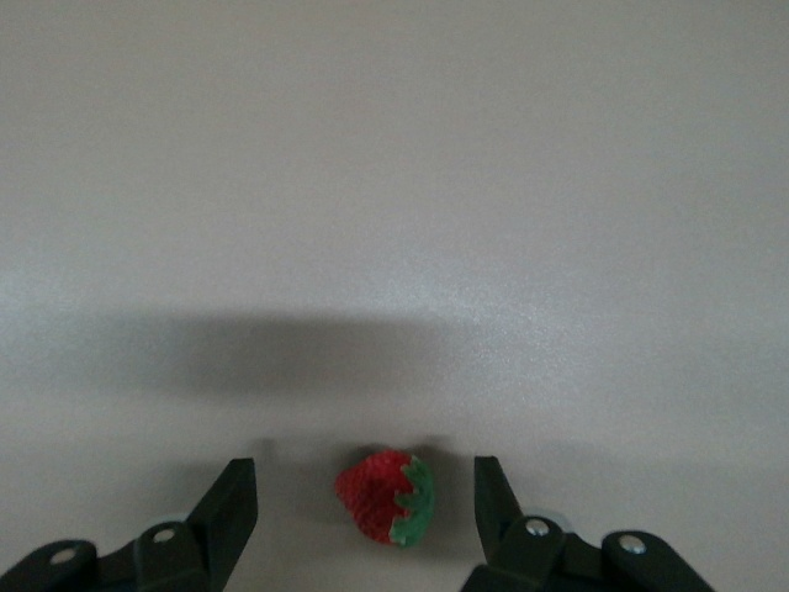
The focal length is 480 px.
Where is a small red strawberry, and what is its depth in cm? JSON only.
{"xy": [385, 492], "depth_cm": 17.1}
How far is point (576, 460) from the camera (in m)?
0.190
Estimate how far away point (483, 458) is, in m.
0.147
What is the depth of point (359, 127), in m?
0.201
